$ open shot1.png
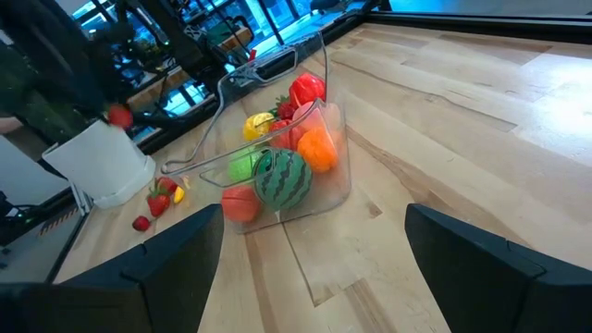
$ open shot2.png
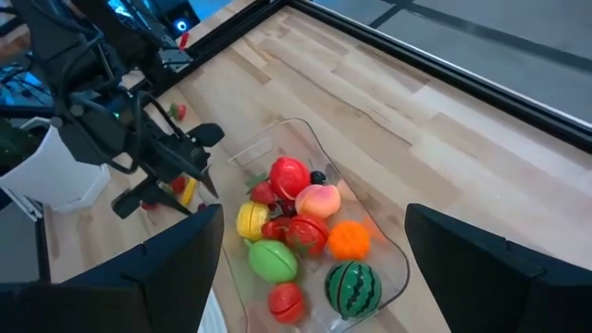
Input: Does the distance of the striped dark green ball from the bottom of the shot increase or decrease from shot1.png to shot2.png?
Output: decrease
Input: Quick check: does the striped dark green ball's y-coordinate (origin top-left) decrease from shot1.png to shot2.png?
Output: no
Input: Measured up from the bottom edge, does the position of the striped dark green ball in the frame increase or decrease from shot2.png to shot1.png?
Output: increase
